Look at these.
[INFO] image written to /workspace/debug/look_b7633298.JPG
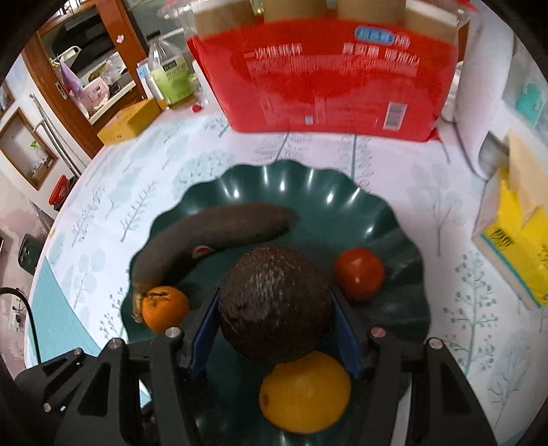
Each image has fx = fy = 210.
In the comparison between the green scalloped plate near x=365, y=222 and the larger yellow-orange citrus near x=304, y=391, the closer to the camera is the larger yellow-orange citrus.
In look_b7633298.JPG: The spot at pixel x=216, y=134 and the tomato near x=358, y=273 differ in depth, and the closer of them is the tomato near x=358, y=273.
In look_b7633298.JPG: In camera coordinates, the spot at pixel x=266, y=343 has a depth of 0.08 metres.
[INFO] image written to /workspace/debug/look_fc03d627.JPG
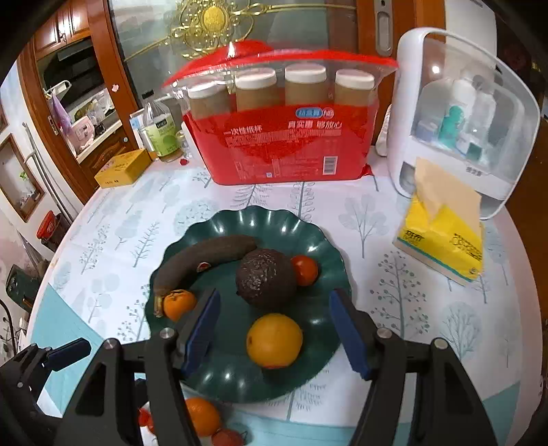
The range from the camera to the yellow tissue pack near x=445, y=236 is 0.19 metres.
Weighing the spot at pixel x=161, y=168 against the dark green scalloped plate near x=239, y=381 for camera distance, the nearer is the dark green scalloped plate near x=239, y=381.
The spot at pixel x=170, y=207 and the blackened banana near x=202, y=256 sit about 0.17 metres from each other.
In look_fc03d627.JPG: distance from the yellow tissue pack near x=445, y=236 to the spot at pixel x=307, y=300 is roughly 0.18 metres
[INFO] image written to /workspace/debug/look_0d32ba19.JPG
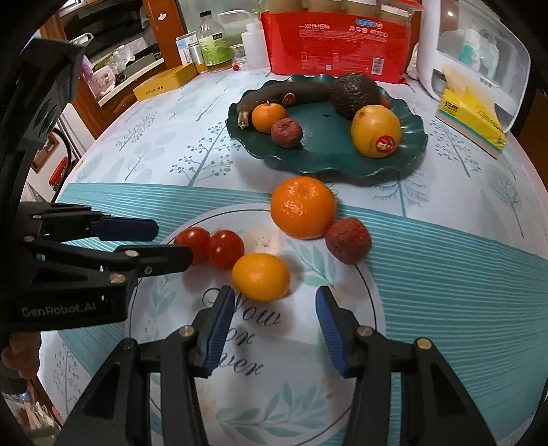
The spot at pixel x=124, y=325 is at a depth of 0.13 metres.
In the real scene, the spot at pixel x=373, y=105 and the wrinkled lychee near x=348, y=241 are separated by 0.14 metres, point to point.
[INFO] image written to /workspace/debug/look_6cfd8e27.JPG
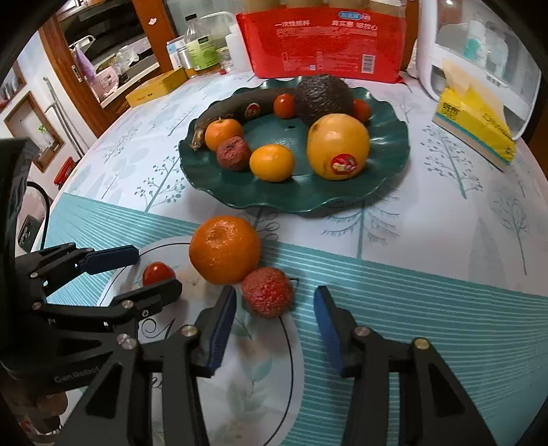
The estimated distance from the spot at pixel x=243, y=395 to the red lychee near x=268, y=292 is 0.07 metres.
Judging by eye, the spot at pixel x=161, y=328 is 0.13 metres from the camera.
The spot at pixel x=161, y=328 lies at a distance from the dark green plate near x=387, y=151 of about 0.24 metres.
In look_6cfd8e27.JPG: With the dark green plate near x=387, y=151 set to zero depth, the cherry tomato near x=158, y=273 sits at -0.03 metres.
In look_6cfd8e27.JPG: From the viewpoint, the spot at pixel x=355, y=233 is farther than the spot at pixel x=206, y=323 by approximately 0.06 metres.
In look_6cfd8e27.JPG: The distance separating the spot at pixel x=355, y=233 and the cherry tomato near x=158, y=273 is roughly 0.14 metres.
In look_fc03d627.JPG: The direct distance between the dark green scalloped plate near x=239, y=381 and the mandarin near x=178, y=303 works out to 0.10 metres.
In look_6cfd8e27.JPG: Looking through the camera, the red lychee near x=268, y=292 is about 0.11 metres away.
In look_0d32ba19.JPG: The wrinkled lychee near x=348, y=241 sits 0.12 metres from the camera.
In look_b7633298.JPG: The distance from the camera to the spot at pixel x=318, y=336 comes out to 0.09 metres.
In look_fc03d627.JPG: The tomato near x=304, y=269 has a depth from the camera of 0.22 metres.
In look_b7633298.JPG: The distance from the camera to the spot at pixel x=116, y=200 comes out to 0.25 metres.
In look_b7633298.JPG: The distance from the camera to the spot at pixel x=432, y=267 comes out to 0.14 metres.
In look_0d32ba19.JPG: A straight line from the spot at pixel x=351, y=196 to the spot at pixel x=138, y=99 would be 0.66 metres long.
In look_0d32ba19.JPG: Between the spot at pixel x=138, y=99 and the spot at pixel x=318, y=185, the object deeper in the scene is the spot at pixel x=138, y=99.
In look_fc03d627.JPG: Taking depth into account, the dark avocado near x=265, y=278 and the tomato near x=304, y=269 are 0.05 metres apart.
